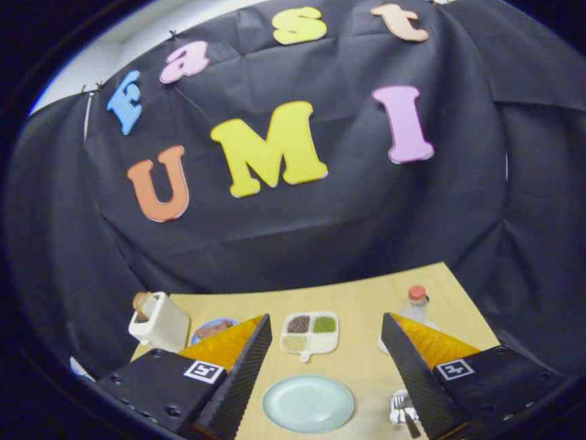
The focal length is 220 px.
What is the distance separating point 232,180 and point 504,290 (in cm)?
128.1

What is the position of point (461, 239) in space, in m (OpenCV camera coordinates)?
(0.687, 0.092, 0.709)

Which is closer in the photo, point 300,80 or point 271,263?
point 300,80

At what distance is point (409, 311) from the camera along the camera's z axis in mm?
321

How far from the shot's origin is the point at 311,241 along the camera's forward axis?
77.1cm

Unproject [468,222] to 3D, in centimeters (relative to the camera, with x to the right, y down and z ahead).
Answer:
(69.6, 0.8, 67.7)

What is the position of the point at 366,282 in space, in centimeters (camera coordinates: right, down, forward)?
(23.7, 23.9, 67.6)

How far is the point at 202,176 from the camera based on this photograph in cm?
72.4

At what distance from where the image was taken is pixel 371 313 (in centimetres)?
53.2

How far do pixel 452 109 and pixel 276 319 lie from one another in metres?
1.01

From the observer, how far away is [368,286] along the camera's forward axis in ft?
2.14

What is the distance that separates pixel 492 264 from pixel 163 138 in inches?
61.16

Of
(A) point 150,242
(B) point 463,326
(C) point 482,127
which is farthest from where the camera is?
(A) point 150,242

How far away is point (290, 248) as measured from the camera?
787 mm

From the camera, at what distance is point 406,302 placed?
1.143ft

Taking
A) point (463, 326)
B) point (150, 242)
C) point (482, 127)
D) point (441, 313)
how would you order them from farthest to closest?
point (150, 242) > point (482, 127) > point (441, 313) > point (463, 326)

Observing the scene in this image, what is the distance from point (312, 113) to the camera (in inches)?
24.36

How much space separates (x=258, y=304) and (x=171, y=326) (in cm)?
31.8

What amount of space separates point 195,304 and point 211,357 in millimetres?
814

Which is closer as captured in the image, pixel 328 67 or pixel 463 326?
pixel 463 326

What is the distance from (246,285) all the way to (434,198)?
0.84m

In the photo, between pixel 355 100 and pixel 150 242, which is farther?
pixel 150 242

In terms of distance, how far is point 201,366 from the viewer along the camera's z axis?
7.0 cm
